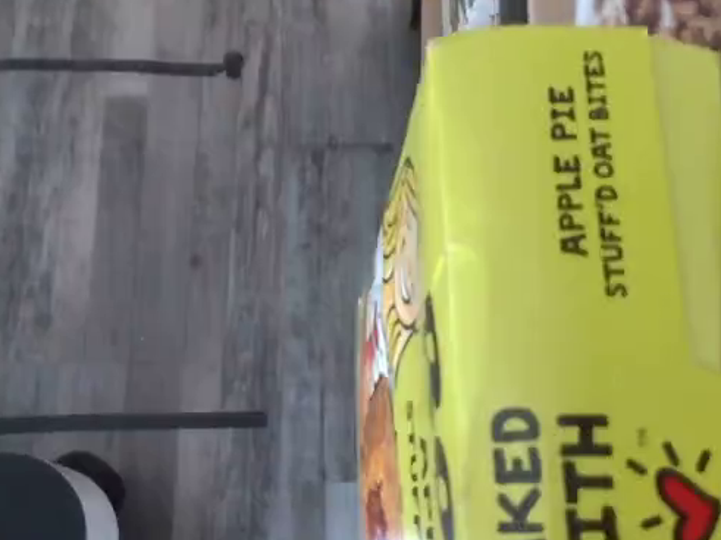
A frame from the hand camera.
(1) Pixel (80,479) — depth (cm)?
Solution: 72.0 cm
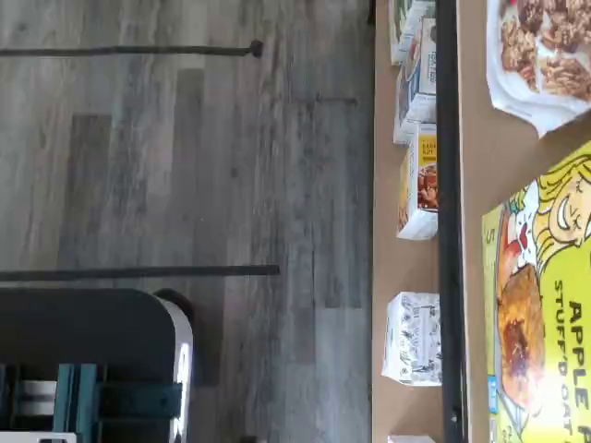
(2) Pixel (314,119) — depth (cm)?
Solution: 110.4 cm
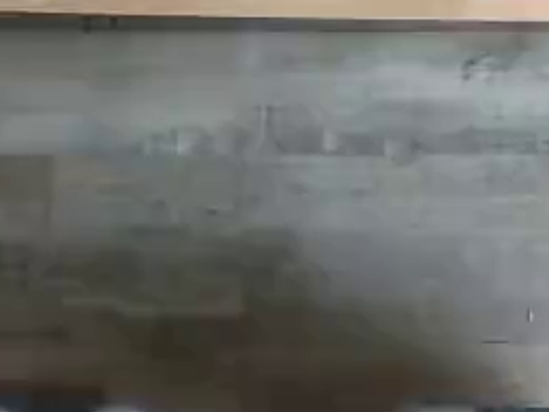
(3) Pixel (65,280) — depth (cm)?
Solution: 97.8 cm
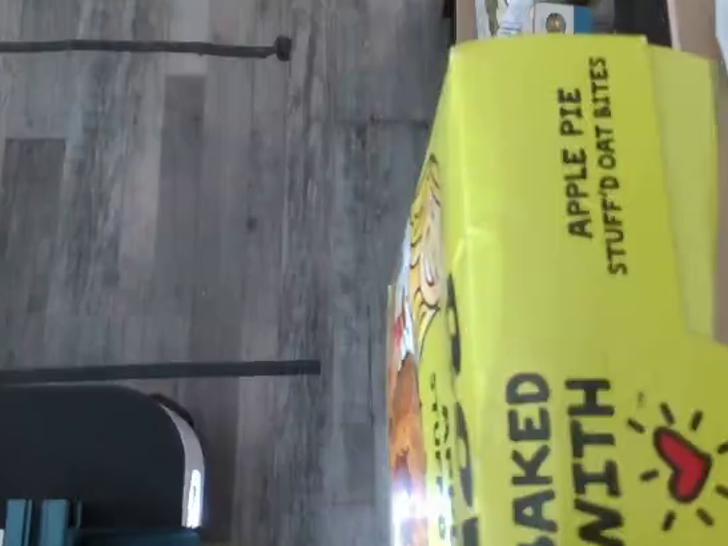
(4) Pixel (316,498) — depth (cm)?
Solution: 97.1 cm
